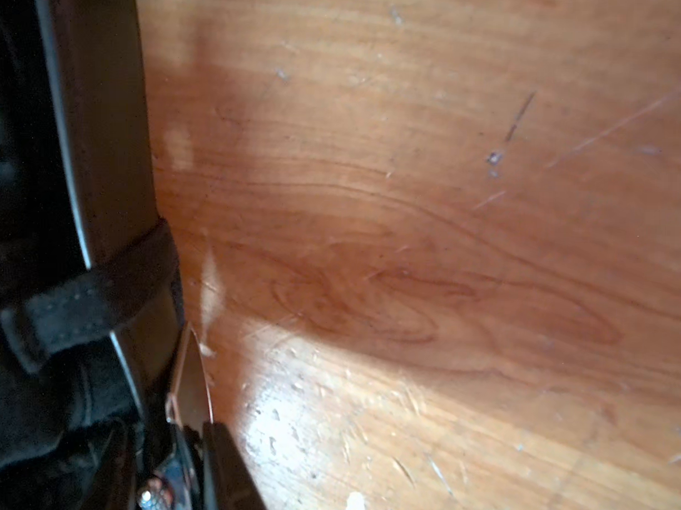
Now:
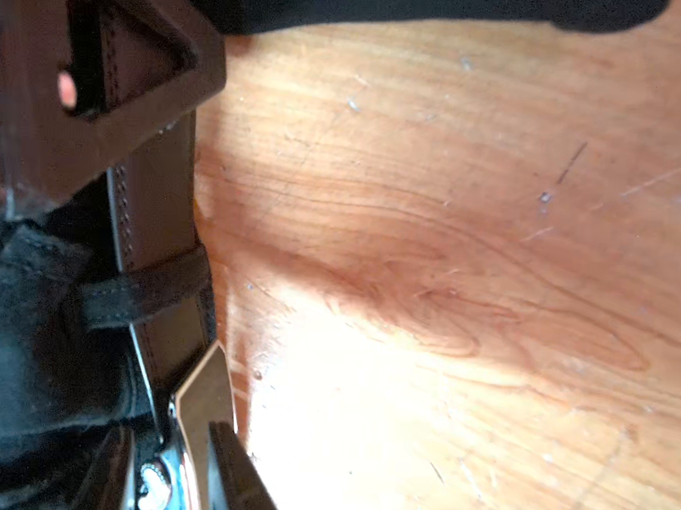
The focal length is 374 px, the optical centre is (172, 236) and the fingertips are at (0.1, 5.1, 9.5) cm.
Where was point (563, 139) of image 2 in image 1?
[508, 91]
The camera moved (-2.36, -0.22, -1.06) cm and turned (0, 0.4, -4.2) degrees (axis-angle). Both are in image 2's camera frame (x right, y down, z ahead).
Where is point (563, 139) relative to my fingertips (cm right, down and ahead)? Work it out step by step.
In image 1: (508, 91)
Lens distortion: small
With the camera's turn undone = (508, 91) rotated by (0, -0.4, 4.2) degrees = (513, 117)
Shift in x = 513 - 563 = -50 px
Pixels from centre = 513 - 172 = 341 px
Depth = (focal length * move right - pixels from centre * move ahead) / shift = (374 * (-2.36) - 341 * (-1.06)) / (-50) = (-882.64 - (-361.46)) / (-50) = -521.18 / (-50) = 10.4 cm
Right of the camera: about 10.9 cm
Down from the camera: about -2.5 cm
From the fingertips = (right, down, depth) - fingertips = (10.9, -2.5, 10.4) - (0.1, 5.1, 9.5) = (10.8, -7.6, 0.9) cm
Between the fingers? no
